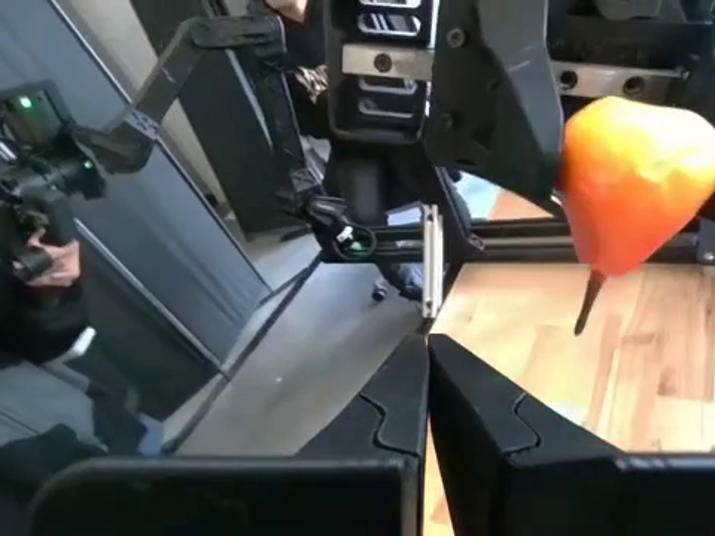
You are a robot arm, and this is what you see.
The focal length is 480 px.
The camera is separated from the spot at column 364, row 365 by 1.83m.
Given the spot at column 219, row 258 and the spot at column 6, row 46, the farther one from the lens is the spot at column 219, row 258.
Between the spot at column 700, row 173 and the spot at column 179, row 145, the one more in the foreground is the spot at column 700, row 173.
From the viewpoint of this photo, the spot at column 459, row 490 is 0.08m away.
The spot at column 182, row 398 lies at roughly 2.09m from the camera.
